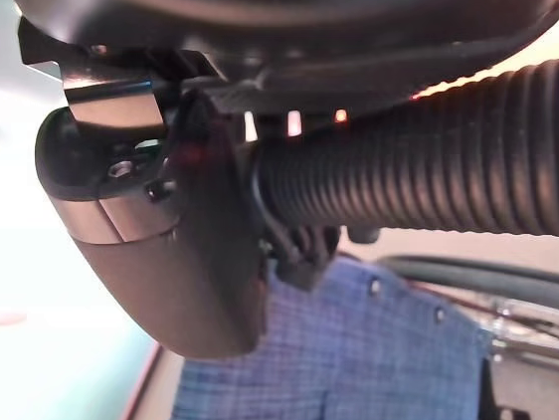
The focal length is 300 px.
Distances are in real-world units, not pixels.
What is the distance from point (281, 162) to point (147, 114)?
3.4 cm

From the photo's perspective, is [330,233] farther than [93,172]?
Yes

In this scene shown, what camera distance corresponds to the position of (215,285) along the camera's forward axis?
8.0 centimetres

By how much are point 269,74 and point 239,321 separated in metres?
0.072

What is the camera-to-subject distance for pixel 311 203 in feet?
0.258

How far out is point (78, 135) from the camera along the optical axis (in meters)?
0.066

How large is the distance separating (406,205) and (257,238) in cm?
4.4

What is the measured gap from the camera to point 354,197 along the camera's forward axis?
0.071 metres

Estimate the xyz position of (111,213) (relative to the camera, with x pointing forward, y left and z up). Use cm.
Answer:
(6.0, 3.4, -0.1)

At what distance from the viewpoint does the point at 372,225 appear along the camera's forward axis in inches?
2.98

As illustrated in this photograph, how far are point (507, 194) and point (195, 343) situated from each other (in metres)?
0.092

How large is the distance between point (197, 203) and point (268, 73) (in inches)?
1.21

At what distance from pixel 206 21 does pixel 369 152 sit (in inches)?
1.61

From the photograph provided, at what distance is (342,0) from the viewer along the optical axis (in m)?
0.042

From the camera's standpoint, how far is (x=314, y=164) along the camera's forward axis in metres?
0.075

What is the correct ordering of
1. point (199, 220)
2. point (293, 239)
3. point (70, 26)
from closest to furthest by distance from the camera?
point (70, 26) → point (199, 220) → point (293, 239)

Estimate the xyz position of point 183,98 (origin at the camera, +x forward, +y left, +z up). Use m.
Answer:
(0.063, 0.020, 0.023)

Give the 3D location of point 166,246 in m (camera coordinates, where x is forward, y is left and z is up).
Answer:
(0.067, 0.025, -0.008)

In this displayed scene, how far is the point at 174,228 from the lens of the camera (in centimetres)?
6.5

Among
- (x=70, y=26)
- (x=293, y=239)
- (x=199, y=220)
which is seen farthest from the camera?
(x=293, y=239)

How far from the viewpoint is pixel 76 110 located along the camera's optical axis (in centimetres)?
6.2
